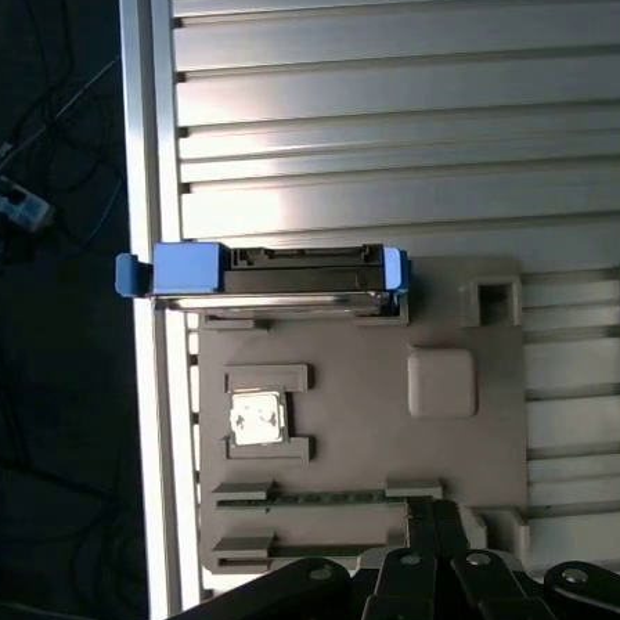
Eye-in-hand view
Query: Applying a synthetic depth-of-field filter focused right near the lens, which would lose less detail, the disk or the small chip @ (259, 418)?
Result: the disk
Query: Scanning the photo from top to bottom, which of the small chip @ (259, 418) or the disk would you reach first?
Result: the disk
